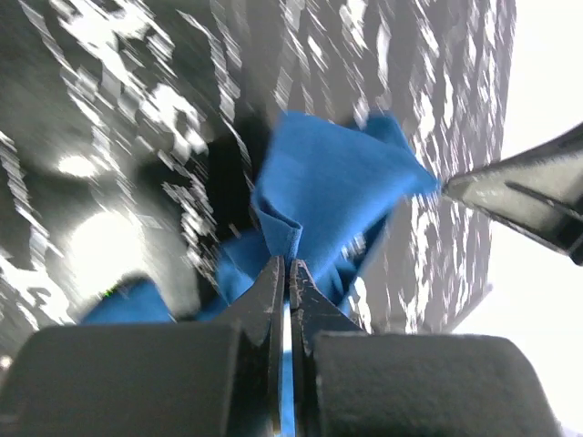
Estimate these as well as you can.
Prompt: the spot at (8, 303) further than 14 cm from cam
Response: yes

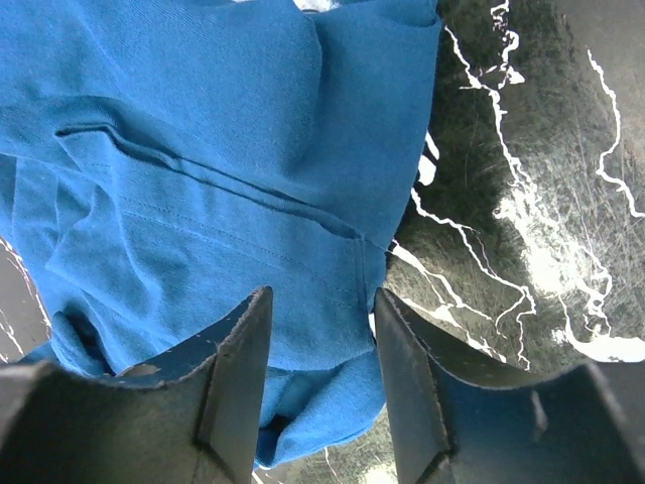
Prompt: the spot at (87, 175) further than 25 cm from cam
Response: no

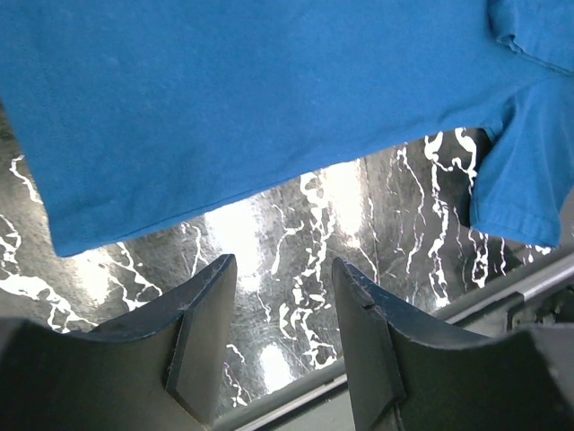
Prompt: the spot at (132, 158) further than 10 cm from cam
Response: yes

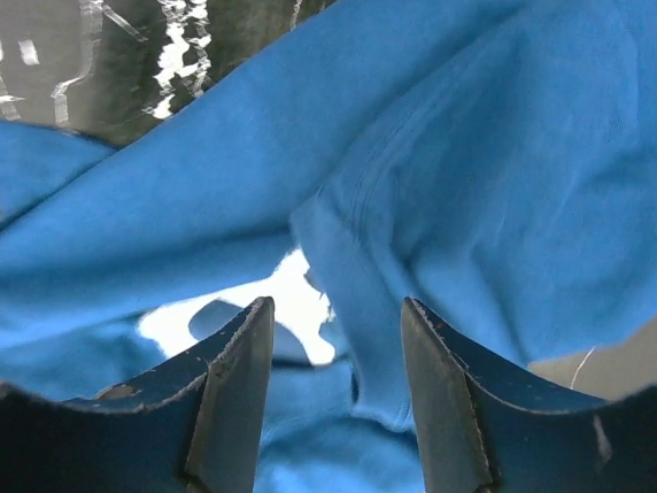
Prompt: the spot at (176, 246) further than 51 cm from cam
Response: no

